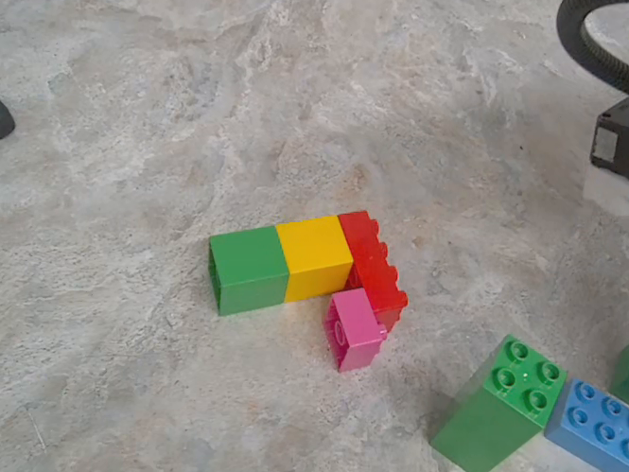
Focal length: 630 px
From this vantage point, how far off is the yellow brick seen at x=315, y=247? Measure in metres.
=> roughly 0.354 m
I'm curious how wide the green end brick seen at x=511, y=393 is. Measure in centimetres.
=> roughly 3.5 cm
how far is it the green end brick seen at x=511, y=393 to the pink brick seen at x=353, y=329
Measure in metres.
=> roughly 0.089 m
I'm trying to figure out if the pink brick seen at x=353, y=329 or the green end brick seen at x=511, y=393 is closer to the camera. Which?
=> the green end brick
